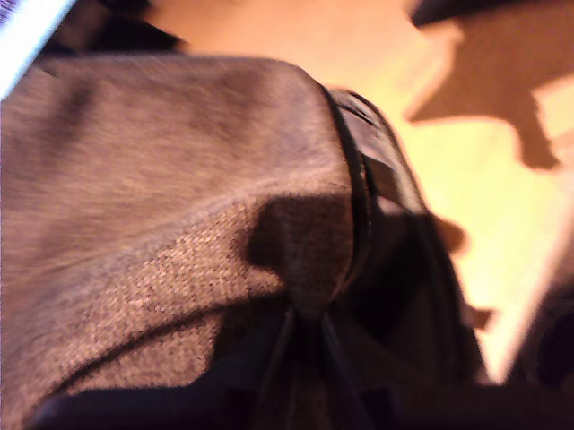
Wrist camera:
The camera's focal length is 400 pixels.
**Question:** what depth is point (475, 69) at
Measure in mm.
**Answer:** About 362 mm from the camera.

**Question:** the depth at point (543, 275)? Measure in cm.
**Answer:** About 30.1 cm.

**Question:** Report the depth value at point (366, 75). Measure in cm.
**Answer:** Close to 40.3 cm.

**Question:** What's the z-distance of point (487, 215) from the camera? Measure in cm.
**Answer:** Point (487, 215) sits about 32.6 cm away.

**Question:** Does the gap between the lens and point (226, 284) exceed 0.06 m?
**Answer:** yes

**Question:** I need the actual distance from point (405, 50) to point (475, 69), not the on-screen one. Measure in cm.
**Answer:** Close to 6.9 cm.

